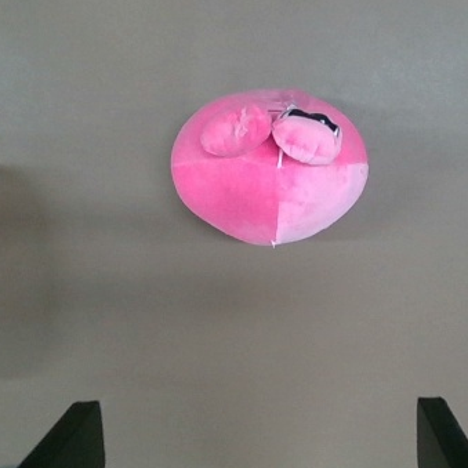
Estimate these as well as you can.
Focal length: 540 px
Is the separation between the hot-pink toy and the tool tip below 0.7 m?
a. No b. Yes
b
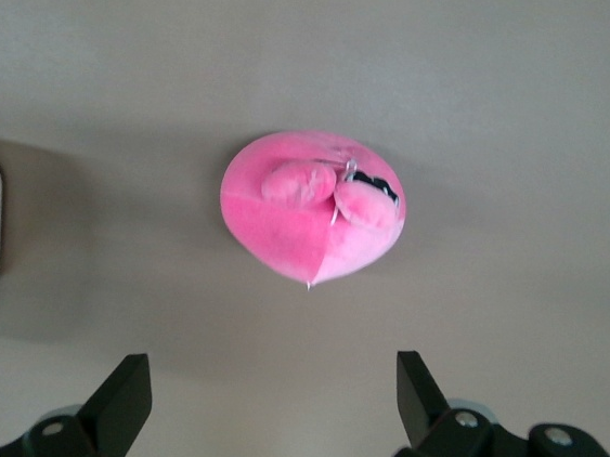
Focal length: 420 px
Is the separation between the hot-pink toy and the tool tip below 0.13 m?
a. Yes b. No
b
